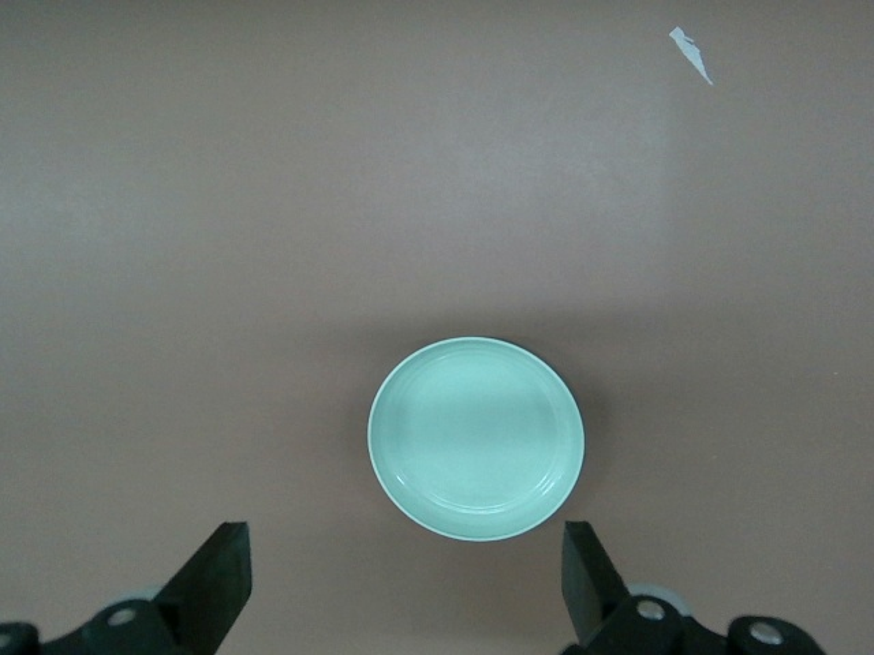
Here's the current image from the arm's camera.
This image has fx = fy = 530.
Left or right of the gripper: the green plate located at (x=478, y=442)?
[A] right
[B] left
Answer: [A] right
Distance from the end of the fingers to the white scrap, please.
[A] 894 millimetres
[B] 223 millimetres
[C] 446 millimetres
Answer: [C] 446 millimetres
how far do I still have to push forward to be even with the green plate
[A] 658 millimetres
[B] 333 millimetres
Answer: [B] 333 millimetres
